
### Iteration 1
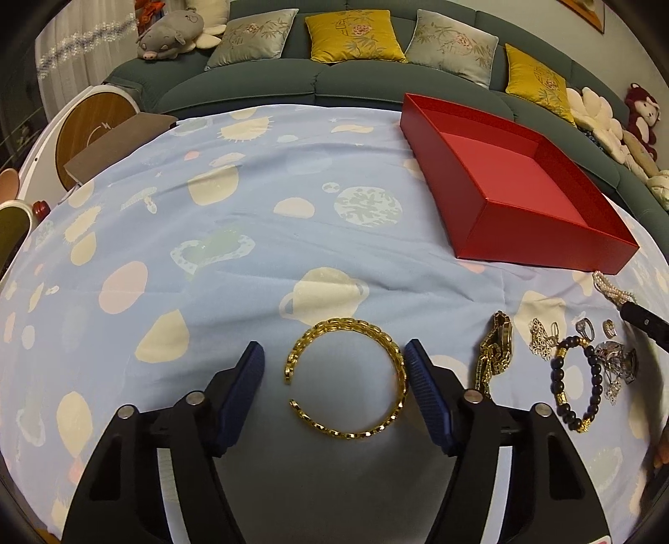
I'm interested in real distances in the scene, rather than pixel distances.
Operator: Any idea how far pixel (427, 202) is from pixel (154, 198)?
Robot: It comes to 24 cm.

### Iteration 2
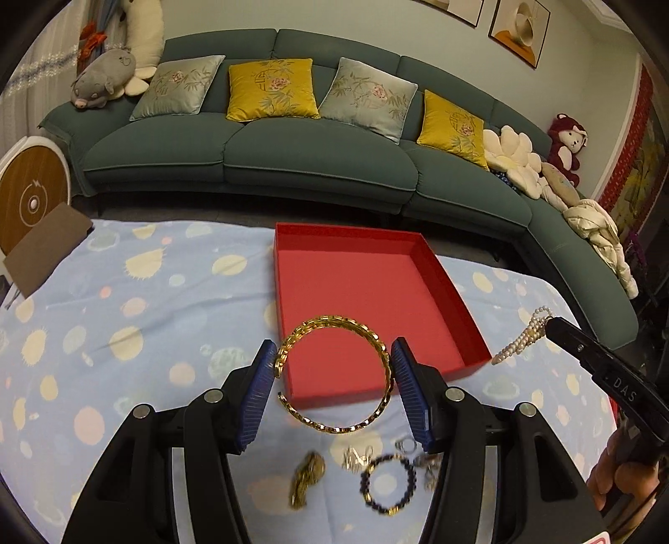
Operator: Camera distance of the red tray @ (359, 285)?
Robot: About 37 cm.
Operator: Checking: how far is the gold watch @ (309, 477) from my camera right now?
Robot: It's about 19 cm away.
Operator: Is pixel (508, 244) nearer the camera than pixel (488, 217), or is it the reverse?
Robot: Pixel (488, 217) is closer to the camera.

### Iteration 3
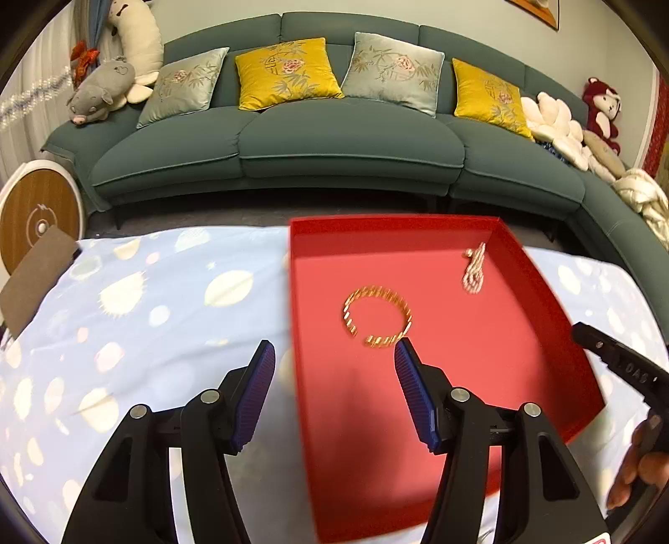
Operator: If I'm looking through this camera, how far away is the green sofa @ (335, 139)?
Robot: Approximately 66 cm.
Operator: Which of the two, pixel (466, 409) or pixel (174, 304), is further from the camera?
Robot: Pixel (174, 304) is deeper.
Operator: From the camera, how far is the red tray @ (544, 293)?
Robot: 20 cm.
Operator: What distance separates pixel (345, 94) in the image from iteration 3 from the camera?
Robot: Maybe 89 cm.
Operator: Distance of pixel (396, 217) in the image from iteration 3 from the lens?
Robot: Roughly 24 cm.
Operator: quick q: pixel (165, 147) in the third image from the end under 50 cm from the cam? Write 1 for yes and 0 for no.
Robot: 1
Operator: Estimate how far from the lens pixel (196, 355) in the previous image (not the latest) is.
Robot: The camera is 24 cm from pixel (196, 355) in the previous image (not the latest).
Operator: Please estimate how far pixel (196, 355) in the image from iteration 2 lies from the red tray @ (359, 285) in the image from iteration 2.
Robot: That's roughly 24 cm.
